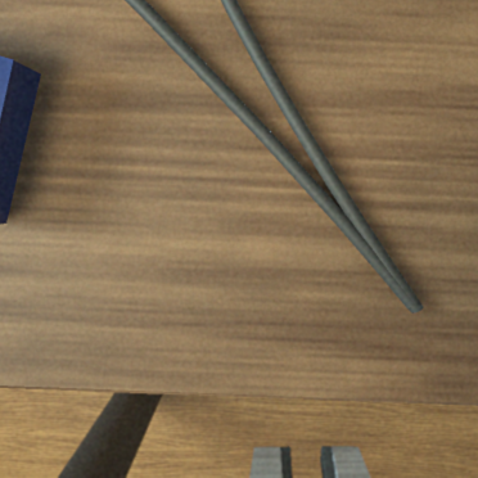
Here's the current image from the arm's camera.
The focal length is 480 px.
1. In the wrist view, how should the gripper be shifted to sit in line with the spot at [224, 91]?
Shift it 23 millimetres to the left and 56 millimetres up.
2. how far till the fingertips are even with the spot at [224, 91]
I'd say 105 millimetres.
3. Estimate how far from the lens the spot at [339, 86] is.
Close to 178 millimetres.
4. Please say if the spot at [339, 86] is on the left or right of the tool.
For the spot at [339, 86], it's right.
